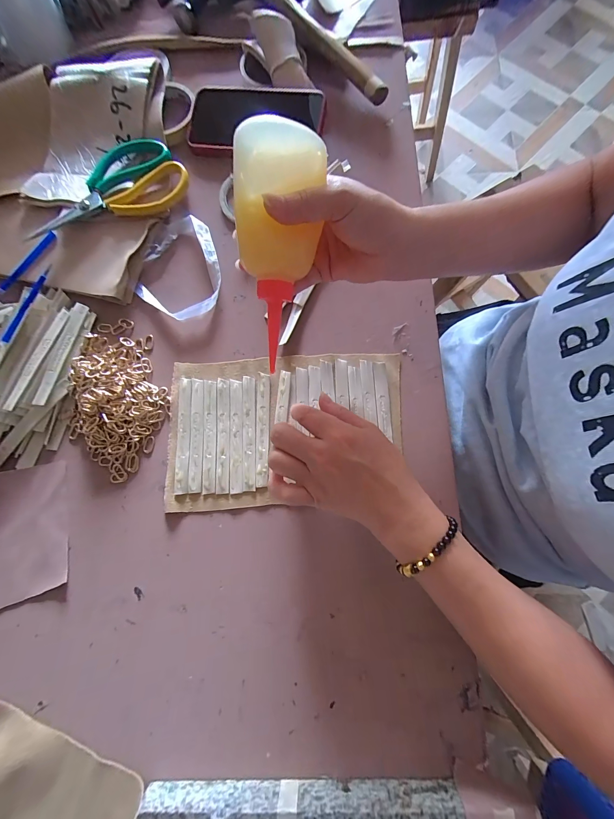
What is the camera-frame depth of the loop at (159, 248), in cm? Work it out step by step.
Edges: (189, 214), (188, 320)
Actual size parallel to the image plane ≈ 12.2 cm
Apparent size = √((189 − 188)² + (320 − 214)²) = 106 px
Focal length ≈ 300 px
Depth = focal length × actual size / apparent size = 300 × 12.2 / 106 = 34.5 cm
